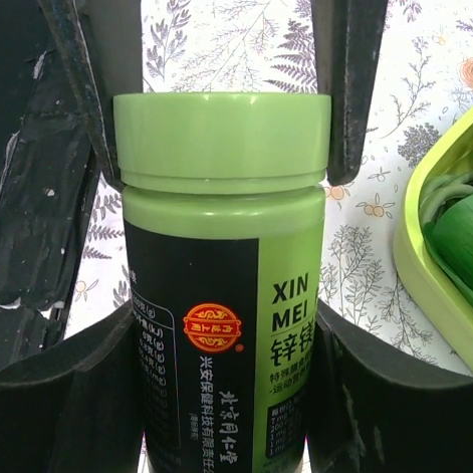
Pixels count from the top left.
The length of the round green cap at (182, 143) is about 4.5 cm.
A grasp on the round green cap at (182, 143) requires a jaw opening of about 1.7 cm.
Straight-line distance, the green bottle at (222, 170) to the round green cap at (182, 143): 0.9 cm.
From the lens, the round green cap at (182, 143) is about 7.2 cm away.
